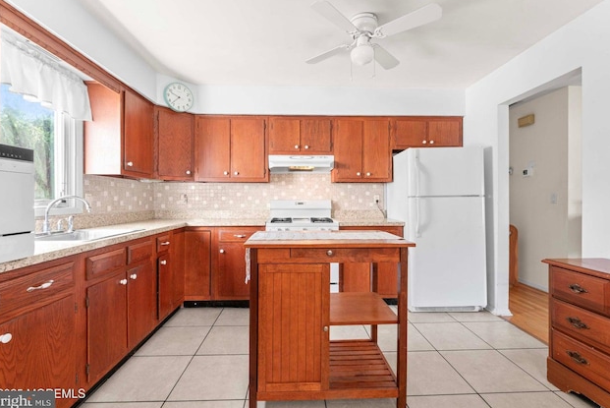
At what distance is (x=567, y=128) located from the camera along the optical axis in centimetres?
356

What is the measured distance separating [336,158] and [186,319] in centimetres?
239

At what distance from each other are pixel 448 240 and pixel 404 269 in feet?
5.65

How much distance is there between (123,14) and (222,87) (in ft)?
4.66

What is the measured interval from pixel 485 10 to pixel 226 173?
2.82 meters

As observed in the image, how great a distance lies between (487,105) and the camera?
3.27 metres

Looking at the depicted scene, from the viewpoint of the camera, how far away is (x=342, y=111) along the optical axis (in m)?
3.63

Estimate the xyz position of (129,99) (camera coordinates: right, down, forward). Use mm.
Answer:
(-1645, -973, 2798)

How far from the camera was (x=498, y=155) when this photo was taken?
10.2ft

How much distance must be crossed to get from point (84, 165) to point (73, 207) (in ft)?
1.29

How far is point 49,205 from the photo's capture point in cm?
205

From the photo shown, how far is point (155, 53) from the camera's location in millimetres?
2799

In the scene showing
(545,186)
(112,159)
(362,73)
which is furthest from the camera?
(545,186)

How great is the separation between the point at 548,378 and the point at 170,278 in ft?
10.1

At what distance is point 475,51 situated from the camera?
2.76 meters

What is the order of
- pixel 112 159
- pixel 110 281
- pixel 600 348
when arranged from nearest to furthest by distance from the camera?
pixel 600 348
pixel 110 281
pixel 112 159

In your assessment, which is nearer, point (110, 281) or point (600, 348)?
point (600, 348)

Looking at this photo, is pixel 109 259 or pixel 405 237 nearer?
pixel 109 259

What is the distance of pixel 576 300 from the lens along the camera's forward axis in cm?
177

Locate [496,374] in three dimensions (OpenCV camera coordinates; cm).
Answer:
(130, 115, 207)

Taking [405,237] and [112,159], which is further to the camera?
[405,237]

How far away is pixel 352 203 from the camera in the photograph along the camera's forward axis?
154 inches

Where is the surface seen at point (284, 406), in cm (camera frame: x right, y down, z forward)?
(-12, 117, 174)
